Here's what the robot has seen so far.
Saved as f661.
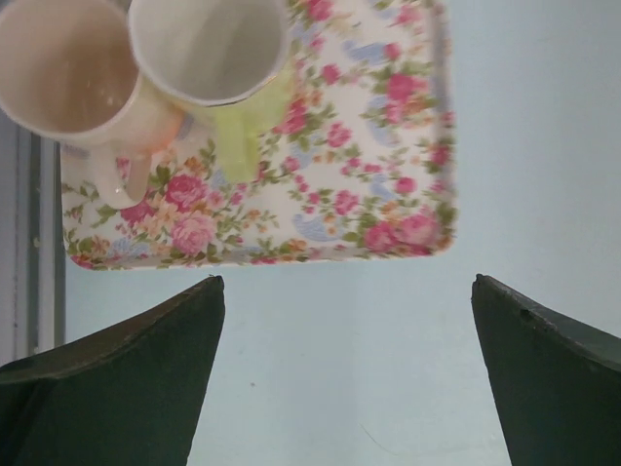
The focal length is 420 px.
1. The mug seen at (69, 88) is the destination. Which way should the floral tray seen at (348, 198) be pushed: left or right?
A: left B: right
A: left
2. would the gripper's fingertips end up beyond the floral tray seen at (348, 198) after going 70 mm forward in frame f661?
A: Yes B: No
B: No
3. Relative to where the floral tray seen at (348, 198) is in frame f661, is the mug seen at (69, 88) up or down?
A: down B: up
B: up
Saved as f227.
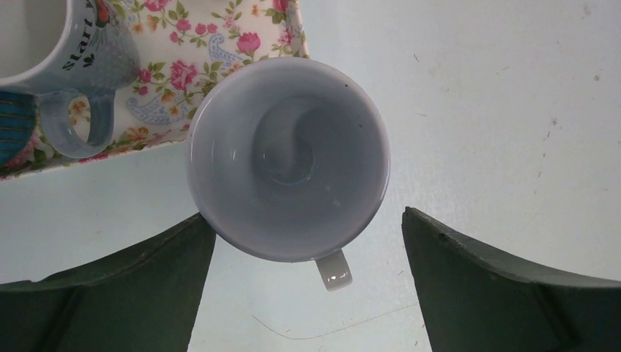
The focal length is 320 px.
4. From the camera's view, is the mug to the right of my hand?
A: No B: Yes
A: No
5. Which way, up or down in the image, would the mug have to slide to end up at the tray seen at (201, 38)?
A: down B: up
B: up
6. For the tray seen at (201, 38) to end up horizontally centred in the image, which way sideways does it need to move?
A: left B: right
B: right
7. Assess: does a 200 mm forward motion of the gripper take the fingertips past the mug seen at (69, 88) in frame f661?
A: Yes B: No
A: Yes
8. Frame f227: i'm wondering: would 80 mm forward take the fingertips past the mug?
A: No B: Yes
B: Yes
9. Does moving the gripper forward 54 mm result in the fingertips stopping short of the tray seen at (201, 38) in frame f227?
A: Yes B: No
A: Yes
